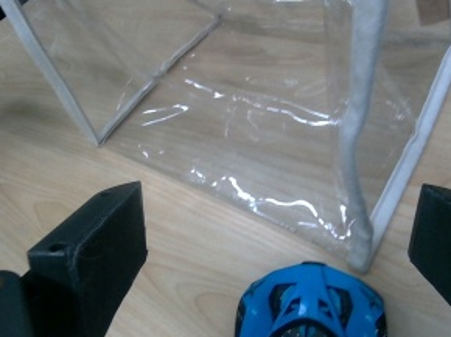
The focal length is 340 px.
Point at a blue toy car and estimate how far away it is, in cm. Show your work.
Location: (311, 320)
Opposite edges: (237, 317), (384, 317)
Span in pixels = 384 - 237 = 147 px
Actual span ≈ 6.5 cm
Depth = focal length * actual span / span in pixels = 340 * 6.5 / 147 = 15.0 cm
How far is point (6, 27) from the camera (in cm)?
55.3
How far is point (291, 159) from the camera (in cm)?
23.6
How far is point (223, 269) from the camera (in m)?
0.200
